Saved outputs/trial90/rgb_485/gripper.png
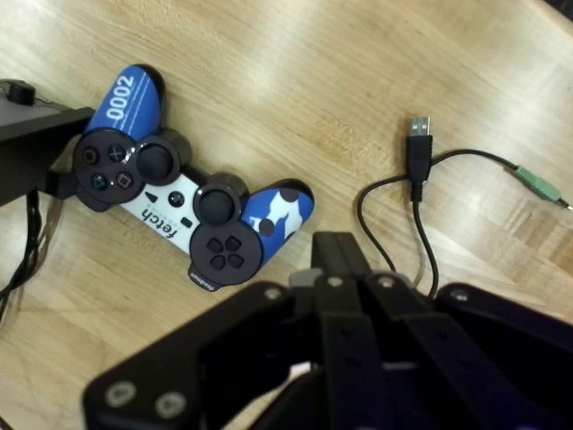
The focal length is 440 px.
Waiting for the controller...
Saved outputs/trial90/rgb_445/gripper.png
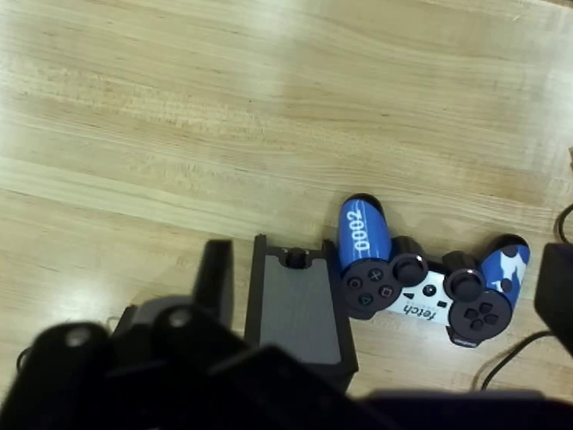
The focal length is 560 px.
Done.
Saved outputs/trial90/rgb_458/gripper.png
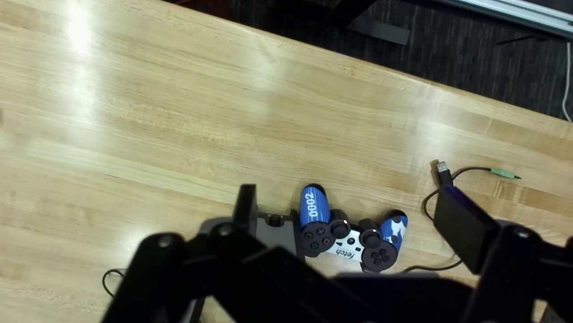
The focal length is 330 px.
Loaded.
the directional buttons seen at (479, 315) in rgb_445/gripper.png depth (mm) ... 434
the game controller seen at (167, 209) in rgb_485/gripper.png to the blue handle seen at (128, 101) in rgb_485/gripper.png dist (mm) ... 70
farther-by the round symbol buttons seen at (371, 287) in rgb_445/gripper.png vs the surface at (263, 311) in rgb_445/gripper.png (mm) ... 77
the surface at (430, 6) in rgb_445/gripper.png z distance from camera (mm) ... 414
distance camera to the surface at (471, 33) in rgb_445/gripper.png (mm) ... 419
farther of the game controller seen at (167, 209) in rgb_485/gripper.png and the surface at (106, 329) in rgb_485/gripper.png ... surface at (106, 329) in rgb_485/gripper.png
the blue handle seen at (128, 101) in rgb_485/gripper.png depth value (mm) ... 262
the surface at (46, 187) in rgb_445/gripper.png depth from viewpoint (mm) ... 455
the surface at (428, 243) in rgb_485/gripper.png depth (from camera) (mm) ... 316
